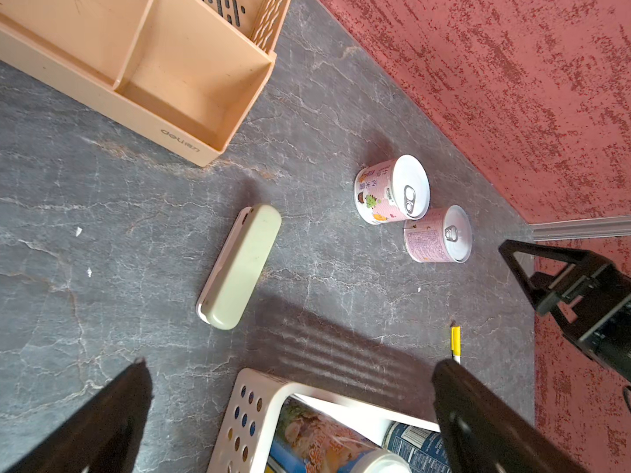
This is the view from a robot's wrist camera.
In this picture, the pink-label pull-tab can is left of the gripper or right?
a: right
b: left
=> a: right
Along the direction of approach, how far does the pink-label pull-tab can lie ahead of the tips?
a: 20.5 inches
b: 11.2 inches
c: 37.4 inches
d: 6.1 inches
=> b: 11.2 inches
